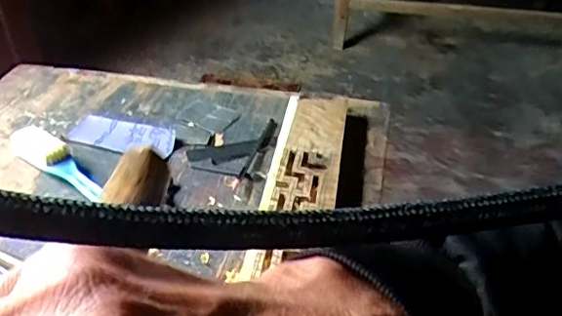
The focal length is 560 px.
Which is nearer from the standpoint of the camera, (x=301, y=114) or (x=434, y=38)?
(x=301, y=114)

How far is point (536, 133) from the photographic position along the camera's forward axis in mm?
1704

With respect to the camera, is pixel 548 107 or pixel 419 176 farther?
pixel 548 107

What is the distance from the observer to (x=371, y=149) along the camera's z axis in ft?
2.410

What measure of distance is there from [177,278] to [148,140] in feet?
1.989

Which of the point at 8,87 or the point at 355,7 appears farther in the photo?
the point at 355,7

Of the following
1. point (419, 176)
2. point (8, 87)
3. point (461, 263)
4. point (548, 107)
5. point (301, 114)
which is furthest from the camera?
point (548, 107)

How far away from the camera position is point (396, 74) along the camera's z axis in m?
1.867

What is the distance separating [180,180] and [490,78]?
4.887 ft

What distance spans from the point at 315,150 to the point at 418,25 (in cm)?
152.8

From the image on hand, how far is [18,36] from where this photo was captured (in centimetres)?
162.4

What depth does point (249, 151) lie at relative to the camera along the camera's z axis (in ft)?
2.381

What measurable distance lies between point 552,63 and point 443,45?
0.411 metres

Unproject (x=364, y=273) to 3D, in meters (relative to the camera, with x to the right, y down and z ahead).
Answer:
(0.029, 0.041, 0.198)

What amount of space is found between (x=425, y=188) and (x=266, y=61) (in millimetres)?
791

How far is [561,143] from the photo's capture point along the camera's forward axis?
1.702m

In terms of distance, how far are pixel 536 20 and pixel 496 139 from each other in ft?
2.341

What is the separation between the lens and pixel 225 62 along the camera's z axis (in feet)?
6.360

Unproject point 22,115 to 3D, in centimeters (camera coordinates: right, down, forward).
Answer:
(-36.6, -6.0, 79.9)

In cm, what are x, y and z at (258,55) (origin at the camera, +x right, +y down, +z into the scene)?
(-8.0, -35.8, 196.1)

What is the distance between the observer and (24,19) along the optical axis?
1.653 meters

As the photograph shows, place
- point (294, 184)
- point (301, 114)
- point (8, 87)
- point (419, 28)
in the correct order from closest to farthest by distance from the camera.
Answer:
point (294, 184)
point (301, 114)
point (8, 87)
point (419, 28)

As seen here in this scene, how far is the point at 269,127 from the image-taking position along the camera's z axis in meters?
0.767
